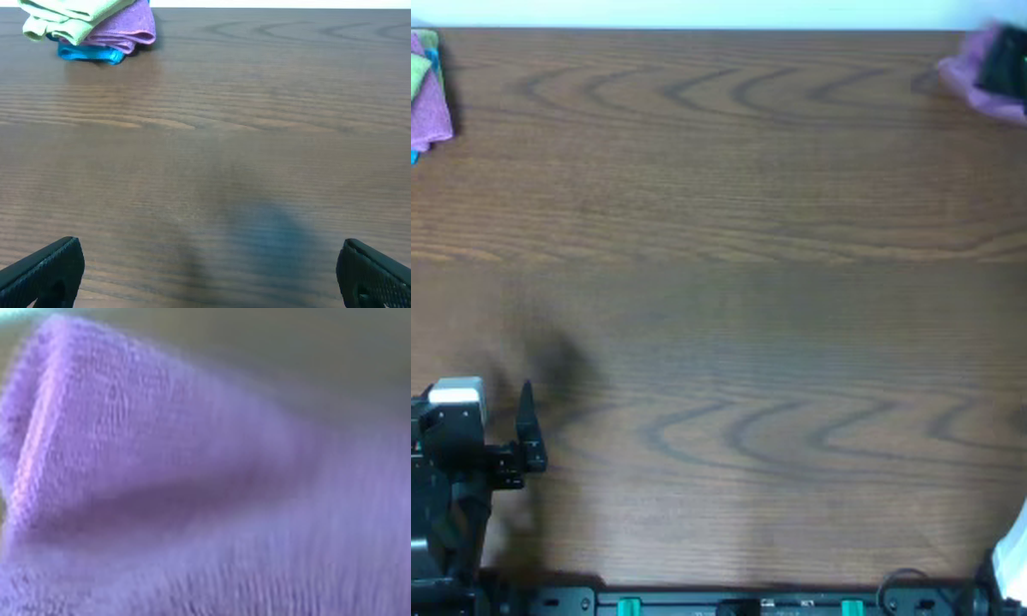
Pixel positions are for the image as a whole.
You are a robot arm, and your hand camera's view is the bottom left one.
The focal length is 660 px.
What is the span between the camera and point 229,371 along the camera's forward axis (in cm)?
30.1

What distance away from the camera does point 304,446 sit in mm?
275

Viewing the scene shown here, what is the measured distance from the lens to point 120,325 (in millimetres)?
307

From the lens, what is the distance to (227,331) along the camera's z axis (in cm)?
30.7

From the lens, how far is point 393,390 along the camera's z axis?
11.78 inches

